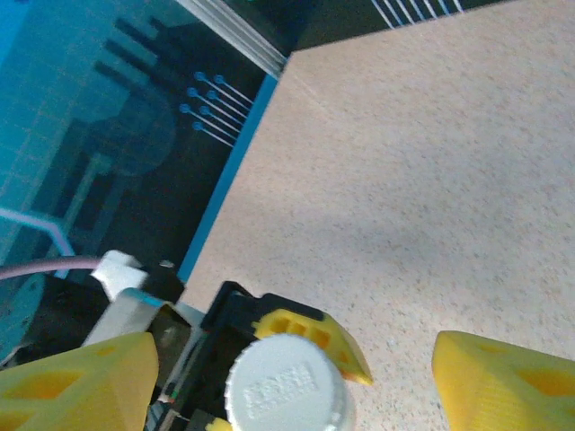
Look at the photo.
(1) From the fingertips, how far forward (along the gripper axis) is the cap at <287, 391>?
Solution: 15mm
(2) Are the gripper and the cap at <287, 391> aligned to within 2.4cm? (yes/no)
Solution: no
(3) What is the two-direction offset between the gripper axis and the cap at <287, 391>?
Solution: left by 2mm, down by 37mm
